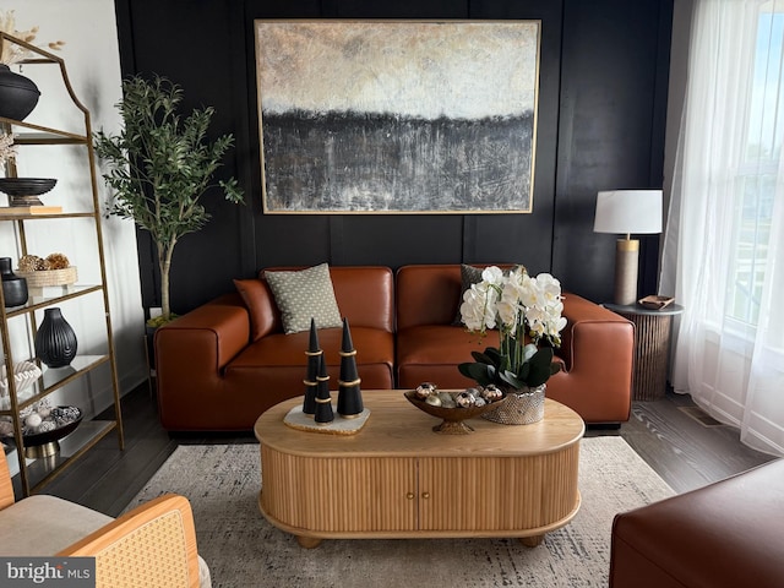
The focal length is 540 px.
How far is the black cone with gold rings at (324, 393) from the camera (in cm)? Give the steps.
Edges: (323, 352), (323, 424)
Real span: about 25.6 cm
Apparent span = 424 - 352 = 72 px
Depth = focal length * real span / apparent span = 540 * 25.6 / 72 = 192.0 cm
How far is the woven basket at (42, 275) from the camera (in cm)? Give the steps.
Edges: (16, 273), (77, 268)
Real span: about 26.2 cm
Apparent span = sqrt((77 - 16)^2 + (273 - 268)^2) = 61 px
Depth = focal length * real span / apparent span = 540 * 26.2 / 61 = 231.9 cm
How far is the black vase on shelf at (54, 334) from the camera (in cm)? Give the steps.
Edges: (56, 307), (56, 368)
Real span: about 27.7 cm
Apparent span = 368 - 307 = 61 px
Depth = focal length * real span / apparent span = 540 * 27.7 / 61 = 245.2 cm
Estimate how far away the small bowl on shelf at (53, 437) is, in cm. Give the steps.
Edges: (25, 455), (81, 410)
Real span: about 31.9 cm
Apparent span = sqrt((81 - 25)^2 + (455 - 410)^2) = 72 px
Depth = focal length * real span / apparent span = 540 * 31.9 / 72 = 239.2 cm
